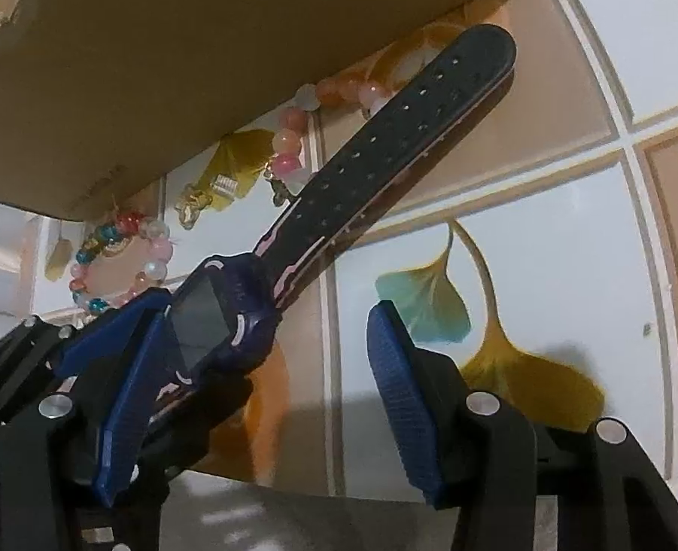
Looking through the camera, the spot at pixel (302, 435) is about 14.1 cm away.
Measured from the camera, the spot at pixel (142, 370) is 9.0 cm away.
The estimated depth of the spot at pixel (369, 462) from the camera is 12.6 cm.
Comparing the spot at pixel (21, 190) with the spot at pixel (436, 197), the nearer to the camera is the spot at pixel (436, 197).
The depth of the spot at pixel (483, 375) is 11.1 cm.
Along the camera's viewing axis, the spot at pixel (159, 488) is 12.4 cm out.
